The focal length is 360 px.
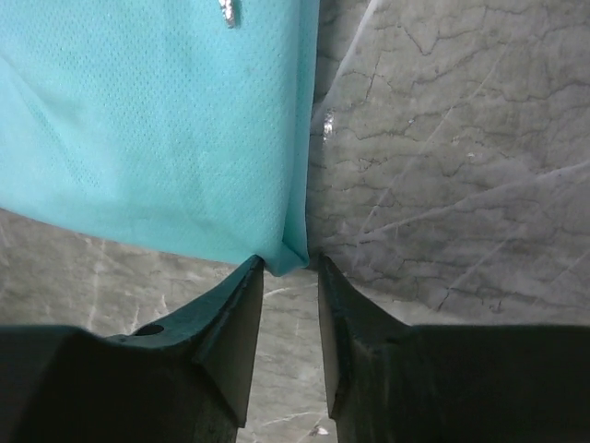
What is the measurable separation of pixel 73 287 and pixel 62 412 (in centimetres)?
23.2

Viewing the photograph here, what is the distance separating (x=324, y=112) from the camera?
0.392ft

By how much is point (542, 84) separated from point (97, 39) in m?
0.13

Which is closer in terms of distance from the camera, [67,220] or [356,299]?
[356,299]

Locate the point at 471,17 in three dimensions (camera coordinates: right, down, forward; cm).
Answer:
(4.4, -5.3, 9.4)

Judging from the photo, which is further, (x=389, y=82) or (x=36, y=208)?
(x=36, y=208)

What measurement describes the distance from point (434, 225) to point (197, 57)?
9.5 cm

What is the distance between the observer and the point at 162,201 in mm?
141

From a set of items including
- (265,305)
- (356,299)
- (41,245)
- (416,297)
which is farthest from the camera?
(41,245)

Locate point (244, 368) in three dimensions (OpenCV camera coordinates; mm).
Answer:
(-17, 43, 104)

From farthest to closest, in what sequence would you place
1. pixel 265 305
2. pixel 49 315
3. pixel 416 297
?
pixel 49 315
pixel 265 305
pixel 416 297

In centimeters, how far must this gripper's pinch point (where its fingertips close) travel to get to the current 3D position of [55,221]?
11.1

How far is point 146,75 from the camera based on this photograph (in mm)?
115

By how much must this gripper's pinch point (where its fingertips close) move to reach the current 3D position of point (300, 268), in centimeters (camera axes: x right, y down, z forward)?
(0.5, 0.2, 0.6)

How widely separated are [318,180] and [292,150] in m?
0.02

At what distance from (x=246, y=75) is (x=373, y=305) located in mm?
76

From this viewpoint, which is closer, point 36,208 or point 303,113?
point 303,113

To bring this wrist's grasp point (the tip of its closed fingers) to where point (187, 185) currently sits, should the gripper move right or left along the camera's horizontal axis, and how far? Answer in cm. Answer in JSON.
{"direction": "left", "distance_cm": 3.7}

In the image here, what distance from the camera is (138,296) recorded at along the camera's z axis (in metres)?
0.21

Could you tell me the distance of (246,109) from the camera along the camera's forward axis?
0.11 metres

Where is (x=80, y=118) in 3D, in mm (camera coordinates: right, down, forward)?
(-79, -36, 128)

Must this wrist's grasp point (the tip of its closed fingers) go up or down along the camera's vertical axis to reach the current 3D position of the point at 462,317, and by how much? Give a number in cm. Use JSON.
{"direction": "down", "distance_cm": 1.9}

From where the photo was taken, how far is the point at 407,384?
0.03m

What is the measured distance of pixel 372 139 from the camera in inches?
4.66

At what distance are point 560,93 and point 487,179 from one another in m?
0.03

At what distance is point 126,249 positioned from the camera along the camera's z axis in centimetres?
19.0

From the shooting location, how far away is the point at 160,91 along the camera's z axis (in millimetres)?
117
